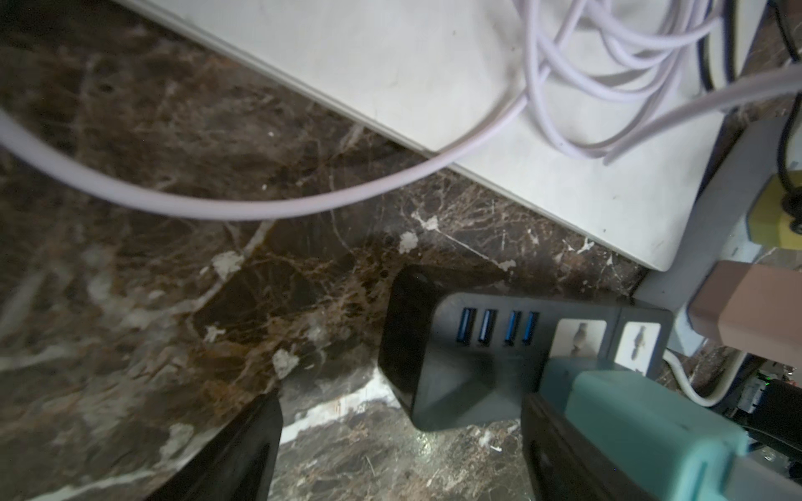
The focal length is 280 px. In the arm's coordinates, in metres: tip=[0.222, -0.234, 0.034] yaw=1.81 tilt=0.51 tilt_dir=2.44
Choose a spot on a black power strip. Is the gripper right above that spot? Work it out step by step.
Black power strip: at (477, 360)
Going straight down, the gripper lands at: (397, 409)
Gap right in the picture ≈ 0.028 m
Gap up in the picture ≈ 0.014 m
Picture right, in the arm's axes = (cos(yaw), sin(yaw)) = (cos(1.81), sin(1.81)) = (-0.237, 0.972)
Picture up, in the arm's axes = (-sin(yaw), cos(yaw)) = (-0.972, -0.237)
Move = gap right * picture right + gap up * picture up = 0.028 * (-0.237, 0.972) + 0.014 * (-0.972, -0.237) = (-0.020, 0.024) m
New position = tip + move = (0.222, -0.234) + (-0.020, 0.024) = (0.202, -0.210) m
Distance to move = sqrt((-0.020)^2 + 0.024^2) = 0.031 m
Lined up (within 0.02 m)? 0.031 >= 0.02, so no
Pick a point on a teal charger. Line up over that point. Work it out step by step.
Teal charger: at (641, 416)
Going straight down, the gripper lands at: (397, 409)
Gap right in the picture ≈ 0.066 m
Gap up in the picture ≈ 0.005 m (measured in the arm's xy plane; from this camera angle, the point appears below the landing spot)
Picture right, in the arm's axes = (cos(yaw), sin(yaw)) = (cos(1.81), sin(1.81)) = (-0.237, 0.972)
Picture up, in the arm's axes = (-sin(yaw), cos(yaw)) = (-0.972, -0.237)
Move = gap right * picture right + gap up * picture up = 0.066 * (-0.237, 0.972) + 0.005 * (-0.972, -0.237) = (-0.021, 0.063) m
New position = tip + move = (0.222, -0.234) + (-0.021, 0.063) = (0.201, -0.171) m
Distance to move = sqrt((-0.021)^2 + 0.063^2) = 0.066 m
Already lined up (within 0.02 m)? 0.066 >= 0.02, so no
